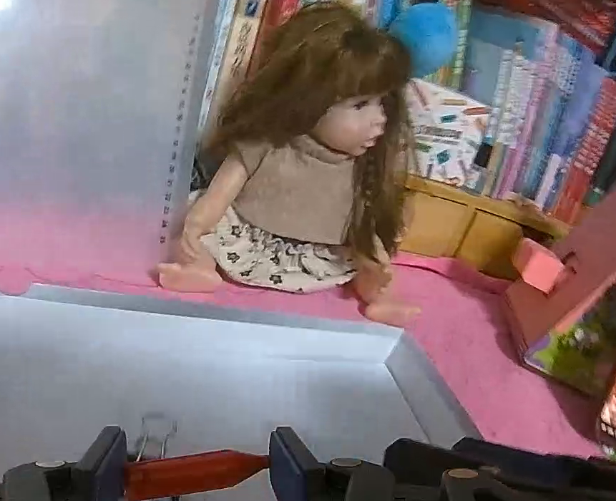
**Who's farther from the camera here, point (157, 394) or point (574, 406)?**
point (574, 406)

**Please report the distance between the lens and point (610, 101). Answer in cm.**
64.0cm

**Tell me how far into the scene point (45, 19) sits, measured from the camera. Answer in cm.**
31.9cm

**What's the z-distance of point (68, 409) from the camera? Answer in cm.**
23.4cm

